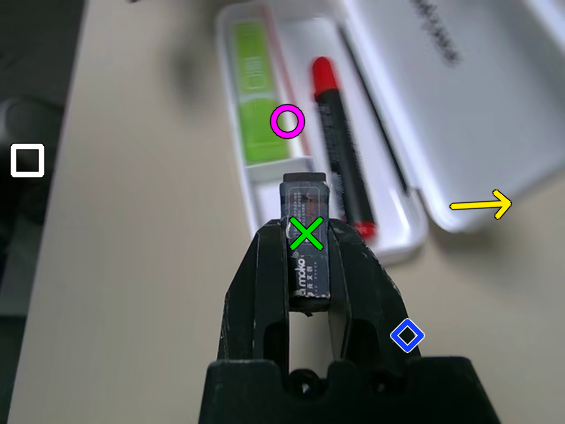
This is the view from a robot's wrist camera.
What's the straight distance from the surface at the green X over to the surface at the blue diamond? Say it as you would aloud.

Four centimetres.

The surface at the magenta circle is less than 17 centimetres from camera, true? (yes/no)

No.

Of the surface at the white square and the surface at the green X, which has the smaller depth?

The surface at the green X.

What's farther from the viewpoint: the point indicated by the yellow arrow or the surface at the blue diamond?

The point indicated by the yellow arrow.

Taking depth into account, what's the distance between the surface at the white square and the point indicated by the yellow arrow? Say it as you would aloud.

Forty-one centimetres.

